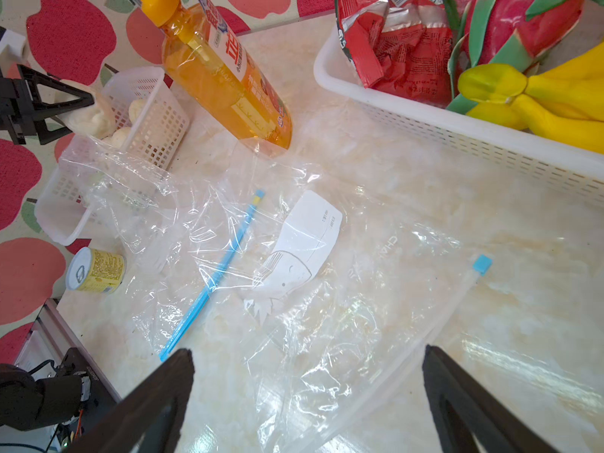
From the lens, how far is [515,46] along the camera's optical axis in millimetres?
217

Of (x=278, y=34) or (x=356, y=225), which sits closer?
(x=356, y=225)

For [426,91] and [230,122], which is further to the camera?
[230,122]

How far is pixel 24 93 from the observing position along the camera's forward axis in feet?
1.04

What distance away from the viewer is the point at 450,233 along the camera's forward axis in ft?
0.86

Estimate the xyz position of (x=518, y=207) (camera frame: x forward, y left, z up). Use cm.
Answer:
(24.2, -20.9, 1.7)

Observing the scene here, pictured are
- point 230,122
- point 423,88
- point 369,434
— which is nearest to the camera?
point 369,434

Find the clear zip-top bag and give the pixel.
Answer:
(293, 275)

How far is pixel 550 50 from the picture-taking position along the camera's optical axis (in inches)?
9.03

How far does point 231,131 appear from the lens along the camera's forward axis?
362 mm

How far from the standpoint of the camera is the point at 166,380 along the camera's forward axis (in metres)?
0.09

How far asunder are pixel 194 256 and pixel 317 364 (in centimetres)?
26.0

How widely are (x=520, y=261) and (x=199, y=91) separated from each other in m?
0.37

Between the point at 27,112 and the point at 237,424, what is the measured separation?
446 mm

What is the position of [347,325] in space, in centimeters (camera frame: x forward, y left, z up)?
(28.1, -5.0, -10.1)

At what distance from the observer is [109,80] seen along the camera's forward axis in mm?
594

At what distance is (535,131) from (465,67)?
110mm

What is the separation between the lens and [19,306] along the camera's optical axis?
0.59m
